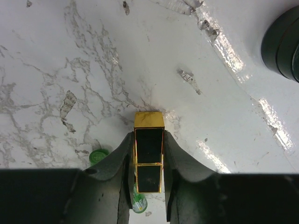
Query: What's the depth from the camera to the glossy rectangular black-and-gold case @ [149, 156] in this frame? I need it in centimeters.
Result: 14.4
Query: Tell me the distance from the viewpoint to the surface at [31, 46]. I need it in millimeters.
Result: 125
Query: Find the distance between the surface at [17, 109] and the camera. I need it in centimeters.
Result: 14.8
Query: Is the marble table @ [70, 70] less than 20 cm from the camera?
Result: yes
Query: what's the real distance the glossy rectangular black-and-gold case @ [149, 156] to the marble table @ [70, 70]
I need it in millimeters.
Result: 88
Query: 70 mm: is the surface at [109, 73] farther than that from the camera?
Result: yes
